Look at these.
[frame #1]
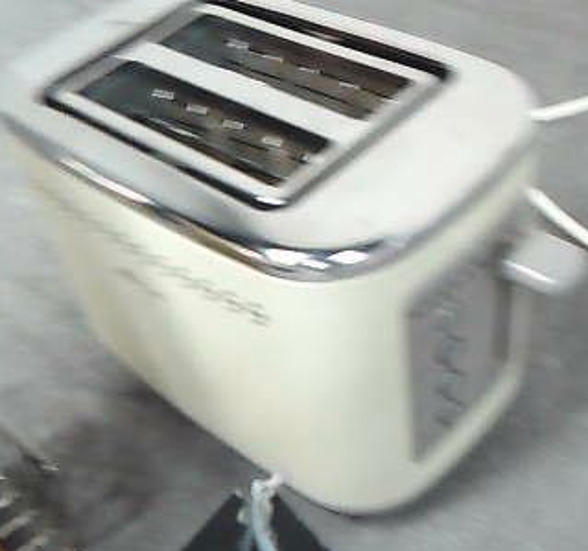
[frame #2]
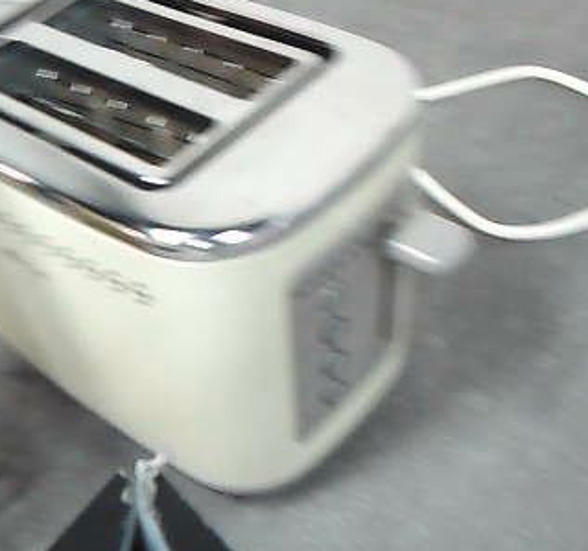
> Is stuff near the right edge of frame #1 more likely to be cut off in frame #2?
no
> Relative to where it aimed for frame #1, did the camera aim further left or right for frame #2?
right
